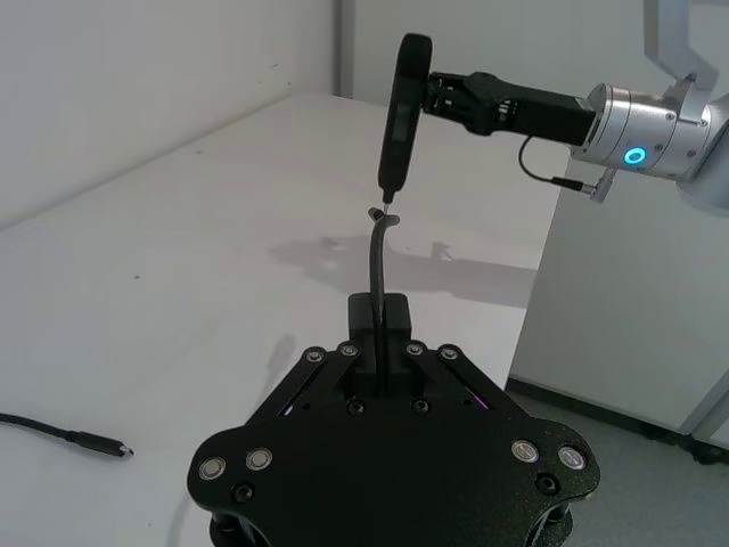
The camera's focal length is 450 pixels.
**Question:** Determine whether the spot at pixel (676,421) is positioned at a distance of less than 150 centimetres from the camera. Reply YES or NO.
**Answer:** YES.

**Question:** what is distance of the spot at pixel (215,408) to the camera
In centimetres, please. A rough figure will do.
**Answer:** Approx. 32 centimetres.

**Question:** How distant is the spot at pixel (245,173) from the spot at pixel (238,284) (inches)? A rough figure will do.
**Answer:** Approx. 10 inches.

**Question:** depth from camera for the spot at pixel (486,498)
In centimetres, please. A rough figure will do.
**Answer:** Approx. 9 centimetres.

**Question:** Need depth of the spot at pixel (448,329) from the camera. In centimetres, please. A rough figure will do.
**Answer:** Approx. 39 centimetres.

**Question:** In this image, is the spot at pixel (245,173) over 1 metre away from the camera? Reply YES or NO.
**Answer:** NO.

